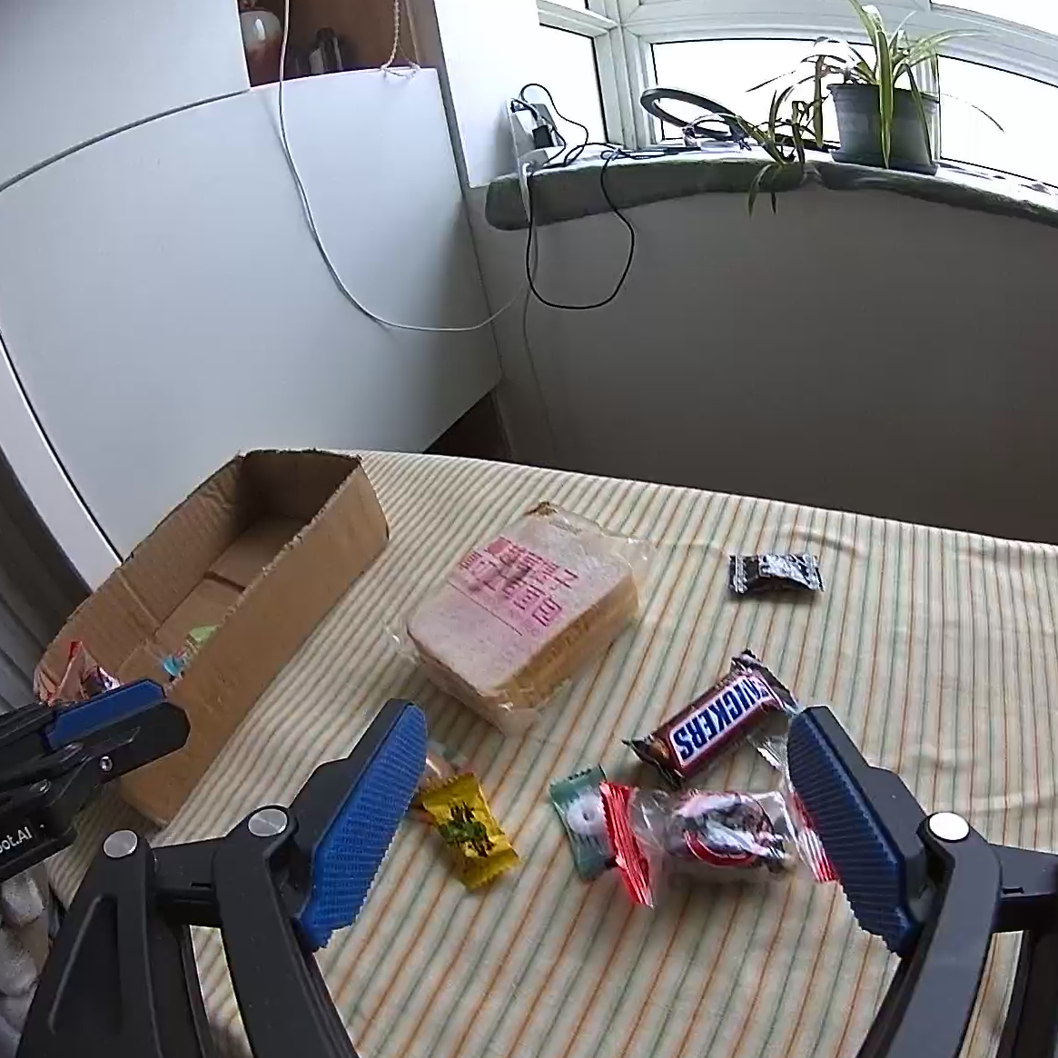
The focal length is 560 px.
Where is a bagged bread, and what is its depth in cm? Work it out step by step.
Position in the image: (523, 617)
Edge pixels: (449, 689), (605, 533)
Apparent size = sqrt((605 - 449)**2 + (689 - 533)**2) = 221 px
Physical size ~ 10.6 cm
Distance from the camera = focal length * physical size / apparent size = 560 * 10.6 / 221 = 26.9 cm
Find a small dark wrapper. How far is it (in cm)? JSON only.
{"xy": [775, 573], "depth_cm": 29.8}
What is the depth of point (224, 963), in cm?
16.4
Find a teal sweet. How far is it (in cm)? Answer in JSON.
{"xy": [587, 816], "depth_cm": 21.6}
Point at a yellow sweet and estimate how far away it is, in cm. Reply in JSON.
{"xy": [469, 830], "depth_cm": 20.6}
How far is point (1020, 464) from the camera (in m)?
0.59
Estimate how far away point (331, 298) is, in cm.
52.1
